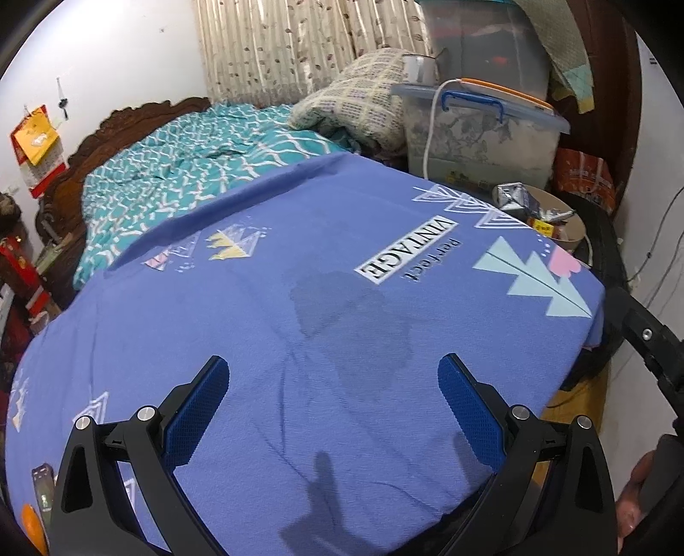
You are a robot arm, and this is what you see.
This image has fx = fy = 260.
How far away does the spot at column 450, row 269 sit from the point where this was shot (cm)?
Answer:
28.1
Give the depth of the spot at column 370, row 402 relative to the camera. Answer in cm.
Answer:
19.1
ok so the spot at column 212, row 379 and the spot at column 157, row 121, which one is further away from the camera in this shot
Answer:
spot at column 157, row 121
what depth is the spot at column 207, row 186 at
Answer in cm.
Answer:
67.8
